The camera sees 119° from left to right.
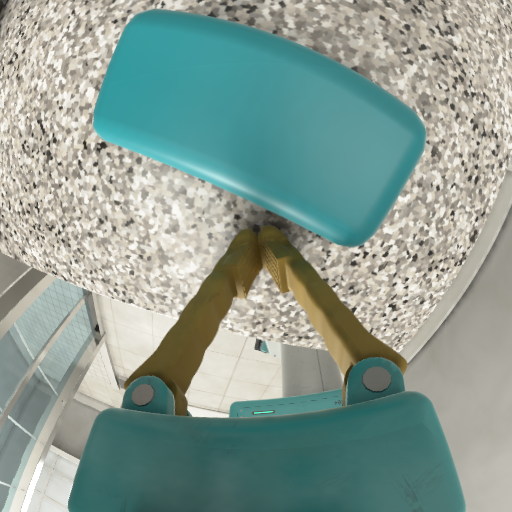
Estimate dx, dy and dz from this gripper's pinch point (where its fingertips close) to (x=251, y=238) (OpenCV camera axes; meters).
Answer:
(-0.006, -0.005, -0.017)

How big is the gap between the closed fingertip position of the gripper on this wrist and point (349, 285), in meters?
0.082

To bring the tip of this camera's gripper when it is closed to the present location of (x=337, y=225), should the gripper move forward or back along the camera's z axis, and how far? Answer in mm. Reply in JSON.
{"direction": "back", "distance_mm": 79}

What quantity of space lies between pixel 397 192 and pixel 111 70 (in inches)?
5.45

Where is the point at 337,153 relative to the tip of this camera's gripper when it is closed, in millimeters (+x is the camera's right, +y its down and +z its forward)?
(27, -32, -93)

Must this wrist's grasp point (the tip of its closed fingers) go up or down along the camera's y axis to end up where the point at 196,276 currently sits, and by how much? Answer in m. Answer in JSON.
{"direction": "down", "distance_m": 0.023}

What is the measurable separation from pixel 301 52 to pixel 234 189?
63mm

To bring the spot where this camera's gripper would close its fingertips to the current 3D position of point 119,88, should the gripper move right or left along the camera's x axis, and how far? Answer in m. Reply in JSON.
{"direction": "left", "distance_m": 0.063}

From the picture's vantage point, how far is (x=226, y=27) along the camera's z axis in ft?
0.218

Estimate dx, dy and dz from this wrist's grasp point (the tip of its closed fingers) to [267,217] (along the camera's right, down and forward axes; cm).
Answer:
(0.5, -2.0, -0.9)

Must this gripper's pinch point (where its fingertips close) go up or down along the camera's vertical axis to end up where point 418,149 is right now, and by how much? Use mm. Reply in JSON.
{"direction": "up", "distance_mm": 37}

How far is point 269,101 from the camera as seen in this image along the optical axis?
0.257 ft

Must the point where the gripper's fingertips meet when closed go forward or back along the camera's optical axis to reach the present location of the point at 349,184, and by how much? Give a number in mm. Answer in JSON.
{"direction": "back", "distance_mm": 88}

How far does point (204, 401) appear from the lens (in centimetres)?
191.5

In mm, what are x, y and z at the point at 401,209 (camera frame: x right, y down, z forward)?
(108, -34, 159)

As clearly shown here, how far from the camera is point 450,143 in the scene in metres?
0.130

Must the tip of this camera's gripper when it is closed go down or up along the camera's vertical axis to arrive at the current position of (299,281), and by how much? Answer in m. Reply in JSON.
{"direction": "down", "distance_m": 0.019}

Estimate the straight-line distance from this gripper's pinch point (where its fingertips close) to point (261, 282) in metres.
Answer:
0.033

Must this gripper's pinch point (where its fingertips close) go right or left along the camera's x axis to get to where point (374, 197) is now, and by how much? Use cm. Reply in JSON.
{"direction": "right", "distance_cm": 4.4}

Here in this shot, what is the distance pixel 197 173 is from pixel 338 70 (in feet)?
0.235
